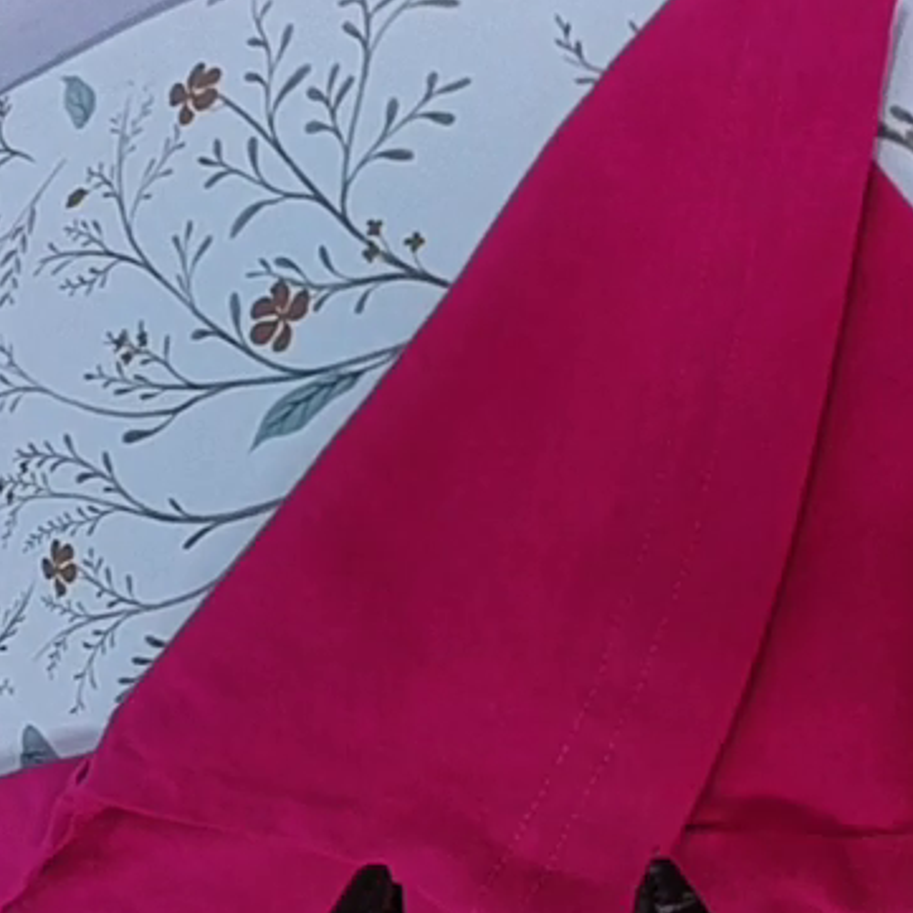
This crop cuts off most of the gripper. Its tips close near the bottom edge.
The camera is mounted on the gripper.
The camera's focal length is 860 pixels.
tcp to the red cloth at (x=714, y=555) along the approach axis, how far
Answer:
4.6cm
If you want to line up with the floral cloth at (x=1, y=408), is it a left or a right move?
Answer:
left
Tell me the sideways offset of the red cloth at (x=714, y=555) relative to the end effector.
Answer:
right: 3.0cm
